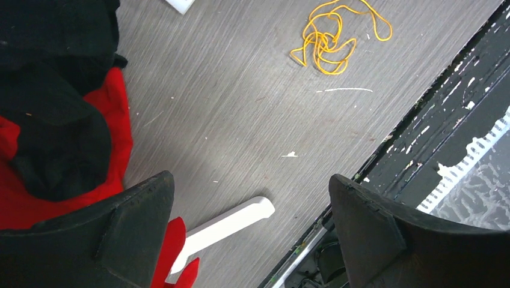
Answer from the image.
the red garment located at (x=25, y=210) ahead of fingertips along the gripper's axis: 5.3 cm.
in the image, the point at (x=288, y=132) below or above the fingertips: Above.
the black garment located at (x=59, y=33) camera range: 11.3 cm.
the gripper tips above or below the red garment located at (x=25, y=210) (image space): Above.
